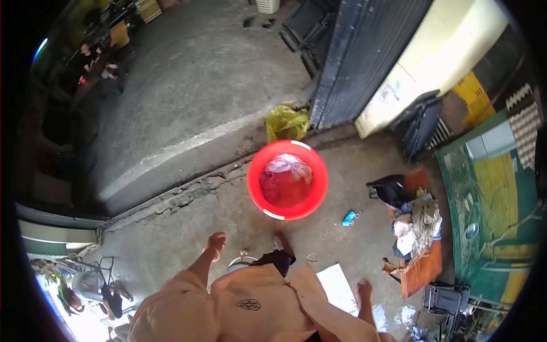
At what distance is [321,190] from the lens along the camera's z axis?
1.100m

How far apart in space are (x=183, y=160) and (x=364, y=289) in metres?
1.473

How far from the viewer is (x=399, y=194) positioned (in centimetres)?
85.7

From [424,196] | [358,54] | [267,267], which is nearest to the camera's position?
[267,267]

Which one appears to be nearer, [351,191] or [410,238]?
[410,238]

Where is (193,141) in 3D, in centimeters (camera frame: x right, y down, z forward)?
(-70.5, -20.3, 125.9)

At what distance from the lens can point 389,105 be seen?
2.906 ft

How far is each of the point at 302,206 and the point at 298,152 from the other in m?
0.380

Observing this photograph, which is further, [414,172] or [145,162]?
[145,162]

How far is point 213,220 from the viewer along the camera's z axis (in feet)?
3.969

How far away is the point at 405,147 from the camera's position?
1.218 metres

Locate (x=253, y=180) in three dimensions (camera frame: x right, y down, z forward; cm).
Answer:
(-18.3, 8.6, 111.8)

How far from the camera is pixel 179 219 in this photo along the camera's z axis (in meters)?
1.206

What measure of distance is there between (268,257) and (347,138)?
43.34 inches

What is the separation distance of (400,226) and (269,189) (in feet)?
2.943

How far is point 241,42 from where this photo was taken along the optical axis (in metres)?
1.417

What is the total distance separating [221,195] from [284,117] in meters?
0.751

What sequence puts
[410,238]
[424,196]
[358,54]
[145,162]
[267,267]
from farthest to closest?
1. [145,162]
2. [424,196]
3. [410,238]
4. [358,54]
5. [267,267]

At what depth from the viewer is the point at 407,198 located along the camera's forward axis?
0.840 m

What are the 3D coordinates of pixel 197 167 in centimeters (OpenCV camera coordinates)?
(-67.5, 0.5, 128.5)

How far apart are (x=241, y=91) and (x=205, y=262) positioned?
1.276 meters

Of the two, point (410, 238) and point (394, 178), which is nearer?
point (410, 238)

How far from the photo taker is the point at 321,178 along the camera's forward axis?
44.08 inches
